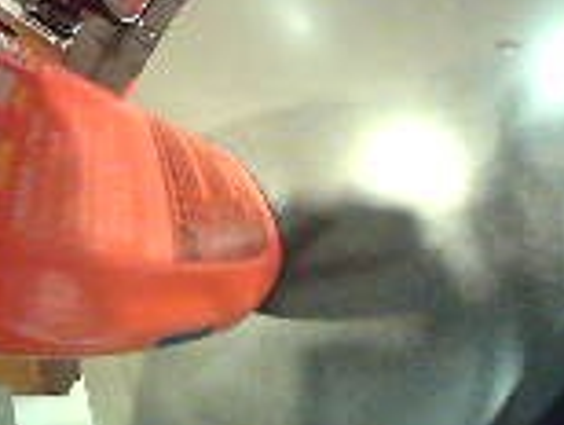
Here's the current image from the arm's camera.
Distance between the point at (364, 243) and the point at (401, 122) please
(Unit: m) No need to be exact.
0.05 metres.
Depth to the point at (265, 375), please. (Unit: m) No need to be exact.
0.11 metres.
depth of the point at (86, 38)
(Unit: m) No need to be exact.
2.36 metres.
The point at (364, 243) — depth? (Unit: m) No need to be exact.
0.10 metres.
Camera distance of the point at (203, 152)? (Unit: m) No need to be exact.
0.10 metres.
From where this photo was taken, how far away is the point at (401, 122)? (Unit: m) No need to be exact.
0.10 metres.
